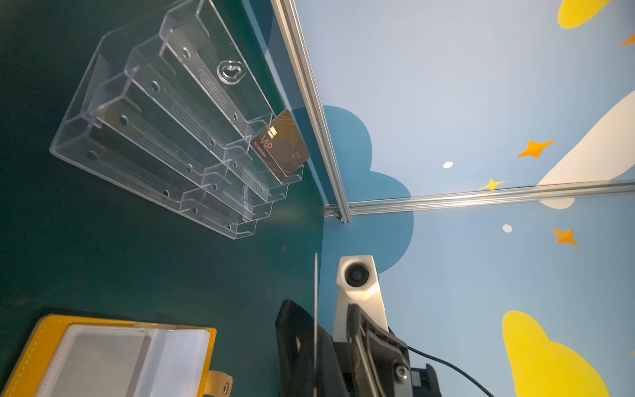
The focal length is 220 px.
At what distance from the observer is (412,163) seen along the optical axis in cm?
68.4

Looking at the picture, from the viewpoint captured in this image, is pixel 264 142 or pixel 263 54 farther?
pixel 263 54

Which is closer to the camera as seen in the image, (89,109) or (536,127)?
(89,109)

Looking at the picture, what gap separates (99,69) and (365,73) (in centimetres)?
43.8

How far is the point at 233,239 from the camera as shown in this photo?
308 millimetres

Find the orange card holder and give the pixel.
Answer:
(44, 339)

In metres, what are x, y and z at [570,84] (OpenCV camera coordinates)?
(0.498, -0.207, 0.474)

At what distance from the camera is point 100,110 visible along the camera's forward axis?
14.7cm

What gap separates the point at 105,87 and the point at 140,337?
0.175m

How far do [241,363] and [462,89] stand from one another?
0.630 metres

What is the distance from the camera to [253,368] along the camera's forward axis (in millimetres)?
322

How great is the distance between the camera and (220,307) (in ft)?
0.884

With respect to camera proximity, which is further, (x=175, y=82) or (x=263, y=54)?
(x=263, y=54)

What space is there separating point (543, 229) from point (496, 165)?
0.243m

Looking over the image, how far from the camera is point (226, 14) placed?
35.4cm

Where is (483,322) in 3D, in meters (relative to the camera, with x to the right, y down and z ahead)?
(0.463, 0.322, 0.598)

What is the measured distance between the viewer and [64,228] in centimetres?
14.2

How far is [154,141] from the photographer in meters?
0.182
